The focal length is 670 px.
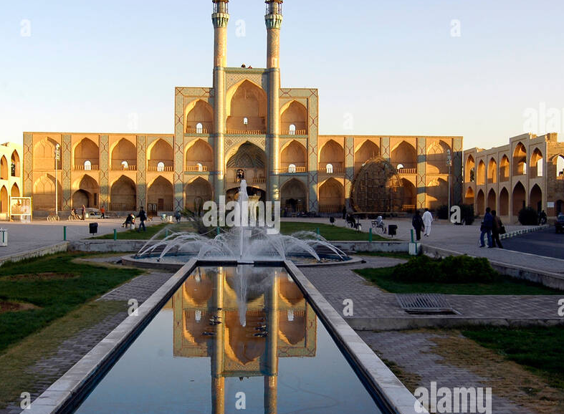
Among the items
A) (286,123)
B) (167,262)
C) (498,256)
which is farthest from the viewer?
(286,123)

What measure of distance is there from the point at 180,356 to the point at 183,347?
376 millimetres

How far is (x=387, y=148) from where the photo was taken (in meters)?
54.2

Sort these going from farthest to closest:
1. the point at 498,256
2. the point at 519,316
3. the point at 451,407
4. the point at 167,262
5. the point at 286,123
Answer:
the point at 286,123 > the point at 498,256 > the point at 167,262 > the point at 519,316 > the point at 451,407

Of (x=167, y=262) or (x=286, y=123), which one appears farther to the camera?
(x=286, y=123)

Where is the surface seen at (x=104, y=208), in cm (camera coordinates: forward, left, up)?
(4814, 1289, -12)

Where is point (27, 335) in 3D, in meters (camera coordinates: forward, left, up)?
(6.72, 2.62, -1.32)

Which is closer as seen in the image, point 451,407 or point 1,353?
point 451,407

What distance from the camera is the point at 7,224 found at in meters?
36.7

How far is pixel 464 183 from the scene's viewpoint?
5536cm

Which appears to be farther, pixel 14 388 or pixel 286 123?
pixel 286 123

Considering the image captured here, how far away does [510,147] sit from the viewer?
4502cm

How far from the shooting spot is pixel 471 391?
4.89 metres

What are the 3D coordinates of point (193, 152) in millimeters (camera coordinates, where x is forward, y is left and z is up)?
(53475, 7088, 4288)

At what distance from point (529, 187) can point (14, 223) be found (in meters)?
31.6

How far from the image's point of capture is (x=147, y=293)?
10.2 metres

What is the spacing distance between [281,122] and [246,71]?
5.09 metres

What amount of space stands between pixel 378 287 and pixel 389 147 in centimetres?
4483

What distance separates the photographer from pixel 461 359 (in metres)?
6.03

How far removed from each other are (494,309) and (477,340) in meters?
1.71

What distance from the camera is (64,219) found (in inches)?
1813

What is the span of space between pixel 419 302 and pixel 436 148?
48.6 metres

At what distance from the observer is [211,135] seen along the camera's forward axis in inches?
2001
